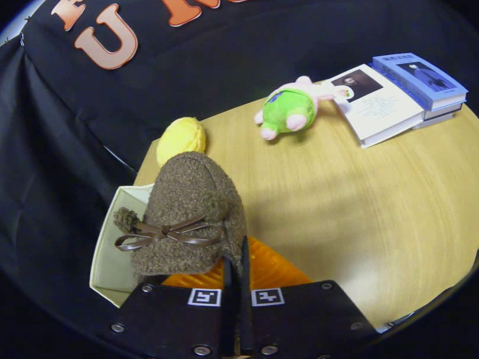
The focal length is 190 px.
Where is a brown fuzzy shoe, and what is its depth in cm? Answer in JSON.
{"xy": [191, 204], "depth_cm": 13.3}
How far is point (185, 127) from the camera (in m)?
0.525
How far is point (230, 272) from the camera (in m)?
0.089
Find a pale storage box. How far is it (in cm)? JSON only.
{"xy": [109, 244], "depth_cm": 25.0}
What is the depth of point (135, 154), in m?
0.912
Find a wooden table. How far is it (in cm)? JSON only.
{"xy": [385, 204], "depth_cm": 25.2}
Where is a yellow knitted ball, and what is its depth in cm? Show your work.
Position in the image: (181, 138)
Endpoints: (156, 147), (205, 131)
Size in the image = √((205 − 156)² + (147 − 131)²) = 52 px
Real size ≈ 14.8 cm
Distance = focal length × real size / size in the image = 190 × 14.8 / 52 = 54.1 cm
